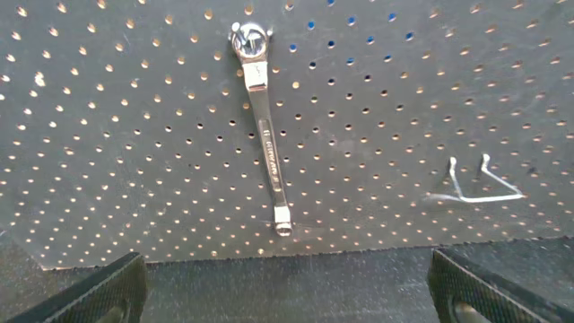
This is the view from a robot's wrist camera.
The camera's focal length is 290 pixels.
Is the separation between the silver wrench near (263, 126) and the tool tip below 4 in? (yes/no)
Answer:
No.
